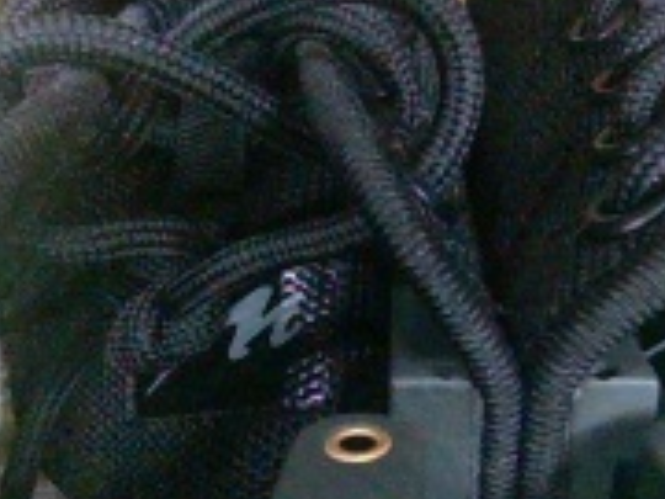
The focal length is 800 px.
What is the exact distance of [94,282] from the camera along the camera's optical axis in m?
0.11

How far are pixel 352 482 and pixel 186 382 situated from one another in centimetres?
3.5

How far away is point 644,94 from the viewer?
3.69 inches

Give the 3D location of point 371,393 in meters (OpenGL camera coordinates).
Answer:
(0.005, -0.017, -0.095)

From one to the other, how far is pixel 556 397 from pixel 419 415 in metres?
0.01

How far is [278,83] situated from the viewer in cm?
10.0

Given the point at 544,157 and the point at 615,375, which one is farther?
the point at 544,157

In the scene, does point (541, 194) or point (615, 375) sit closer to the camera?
point (615, 375)

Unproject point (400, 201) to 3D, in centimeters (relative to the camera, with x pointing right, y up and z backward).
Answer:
(0.8, 0.5, -8.9)

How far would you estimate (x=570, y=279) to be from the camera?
0.09 metres

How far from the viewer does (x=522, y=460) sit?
0.08 meters

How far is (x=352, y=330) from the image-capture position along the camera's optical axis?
9.8 centimetres

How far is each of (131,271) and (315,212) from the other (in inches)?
0.96

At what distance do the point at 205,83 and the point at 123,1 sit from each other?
0.02 metres

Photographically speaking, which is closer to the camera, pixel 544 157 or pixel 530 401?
pixel 530 401

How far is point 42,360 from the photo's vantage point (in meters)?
0.11

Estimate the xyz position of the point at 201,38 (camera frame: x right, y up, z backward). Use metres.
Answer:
(-0.015, 0.025, -0.099)

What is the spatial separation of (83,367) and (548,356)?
0.192 feet

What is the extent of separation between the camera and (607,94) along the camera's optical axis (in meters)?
0.10

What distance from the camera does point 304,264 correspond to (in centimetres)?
9.8

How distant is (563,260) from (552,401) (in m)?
0.02
